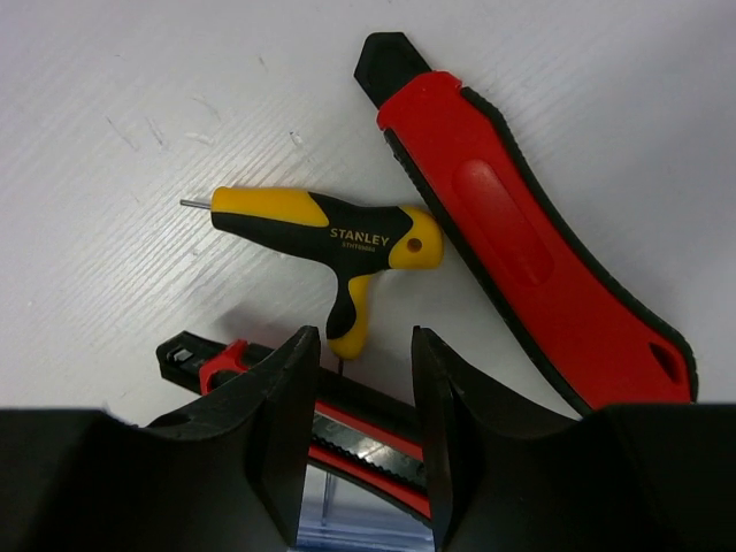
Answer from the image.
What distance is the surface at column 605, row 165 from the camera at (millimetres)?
~143 millimetres
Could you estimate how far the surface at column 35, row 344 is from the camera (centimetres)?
~17.9 centimetres
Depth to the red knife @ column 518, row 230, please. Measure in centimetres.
~12.9 centimetres
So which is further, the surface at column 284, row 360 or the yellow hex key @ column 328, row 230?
The yellow hex key @ column 328, row 230
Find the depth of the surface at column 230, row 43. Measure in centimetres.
~14.8 centimetres
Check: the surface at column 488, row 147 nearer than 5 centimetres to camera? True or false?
False
